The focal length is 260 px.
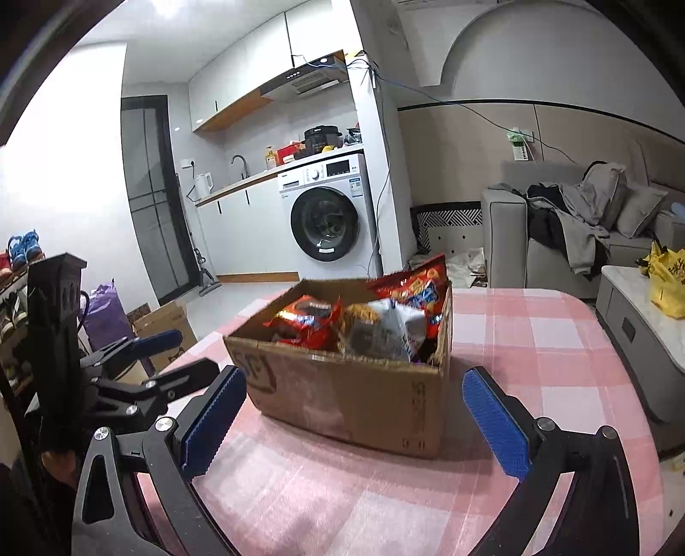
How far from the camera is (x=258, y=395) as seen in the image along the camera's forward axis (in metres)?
0.286

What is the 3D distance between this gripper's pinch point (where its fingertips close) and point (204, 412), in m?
0.077

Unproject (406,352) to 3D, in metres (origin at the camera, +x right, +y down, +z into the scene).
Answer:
(0.047, 0.051, 0.230)

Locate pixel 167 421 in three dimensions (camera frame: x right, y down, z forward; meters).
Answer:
(-0.061, 0.041, 0.062)

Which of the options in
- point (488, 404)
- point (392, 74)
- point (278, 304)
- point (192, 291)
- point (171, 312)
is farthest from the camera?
point (192, 291)

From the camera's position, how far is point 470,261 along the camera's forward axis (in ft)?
6.833

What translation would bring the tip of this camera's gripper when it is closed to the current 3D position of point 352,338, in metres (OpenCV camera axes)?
(-0.002, 0.001, 0.099)

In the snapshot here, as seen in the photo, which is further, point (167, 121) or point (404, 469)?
point (167, 121)

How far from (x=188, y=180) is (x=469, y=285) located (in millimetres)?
3193

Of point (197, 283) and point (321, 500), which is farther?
point (197, 283)

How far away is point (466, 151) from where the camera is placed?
2.075 metres

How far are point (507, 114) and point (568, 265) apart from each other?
68.31 inches

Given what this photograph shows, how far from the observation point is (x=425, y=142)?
2.205 m

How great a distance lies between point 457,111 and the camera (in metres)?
1.933

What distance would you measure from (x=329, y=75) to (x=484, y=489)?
9.501 feet

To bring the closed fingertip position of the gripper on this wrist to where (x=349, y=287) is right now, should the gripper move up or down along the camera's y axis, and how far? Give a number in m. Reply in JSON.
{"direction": "up", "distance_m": 0.048}

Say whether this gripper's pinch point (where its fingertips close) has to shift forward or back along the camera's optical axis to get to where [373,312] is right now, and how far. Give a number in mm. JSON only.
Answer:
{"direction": "forward", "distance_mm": 104}

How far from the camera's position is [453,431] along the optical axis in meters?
0.240

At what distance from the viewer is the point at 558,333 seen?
33.1 centimetres

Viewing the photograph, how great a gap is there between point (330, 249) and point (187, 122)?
2.693 meters

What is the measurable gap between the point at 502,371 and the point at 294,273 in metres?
2.351

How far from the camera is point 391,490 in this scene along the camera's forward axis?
0.192 meters

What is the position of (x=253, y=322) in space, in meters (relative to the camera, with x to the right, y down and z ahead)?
(-0.122, 0.033, 0.304)

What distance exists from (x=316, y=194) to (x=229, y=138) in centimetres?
208.1

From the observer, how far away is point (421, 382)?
0.174 m

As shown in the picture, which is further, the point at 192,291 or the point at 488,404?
the point at 192,291

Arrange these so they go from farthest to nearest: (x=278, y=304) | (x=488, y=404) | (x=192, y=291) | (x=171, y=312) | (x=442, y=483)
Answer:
(x=192, y=291)
(x=171, y=312)
(x=278, y=304)
(x=442, y=483)
(x=488, y=404)
